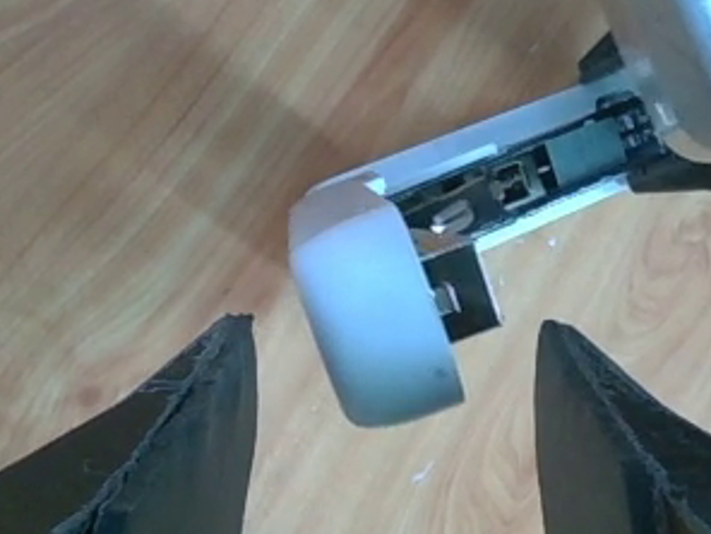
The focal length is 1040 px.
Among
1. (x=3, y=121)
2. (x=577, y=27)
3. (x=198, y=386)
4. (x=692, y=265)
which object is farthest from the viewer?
(x=692, y=265)

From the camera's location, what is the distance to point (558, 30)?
269 millimetres

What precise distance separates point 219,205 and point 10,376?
58 millimetres

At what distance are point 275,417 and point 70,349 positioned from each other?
0.164ft

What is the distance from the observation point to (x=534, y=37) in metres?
0.266

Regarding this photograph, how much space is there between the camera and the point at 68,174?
0.227 meters

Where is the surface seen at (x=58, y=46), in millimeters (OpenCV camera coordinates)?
(-63, -47, 223)

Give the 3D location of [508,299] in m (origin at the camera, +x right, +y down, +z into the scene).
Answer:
(0.040, 0.008, 0.270)

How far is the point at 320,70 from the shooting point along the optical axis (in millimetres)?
246

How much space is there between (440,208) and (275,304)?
5.0cm

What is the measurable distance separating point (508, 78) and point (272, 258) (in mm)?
77

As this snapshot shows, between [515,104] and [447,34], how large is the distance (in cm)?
2.6

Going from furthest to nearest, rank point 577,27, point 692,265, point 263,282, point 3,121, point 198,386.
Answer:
point 692,265 → point 577,27 → point 263,282 → point 3,121 → point 198,386

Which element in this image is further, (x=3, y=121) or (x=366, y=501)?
(x=366, y=501)

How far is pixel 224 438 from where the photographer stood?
0.387 feet

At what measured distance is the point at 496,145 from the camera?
24.1 centimetres

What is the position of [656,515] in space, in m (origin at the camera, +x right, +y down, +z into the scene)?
(0.024, 0.020, 0.083)

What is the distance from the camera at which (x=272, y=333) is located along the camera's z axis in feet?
0.810

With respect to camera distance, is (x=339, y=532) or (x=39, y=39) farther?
(x=339, y=532)

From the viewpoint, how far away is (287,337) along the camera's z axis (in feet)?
0.813

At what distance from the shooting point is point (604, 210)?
27.8cm

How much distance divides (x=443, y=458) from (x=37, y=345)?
0.341 feet

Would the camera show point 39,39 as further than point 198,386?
Yes
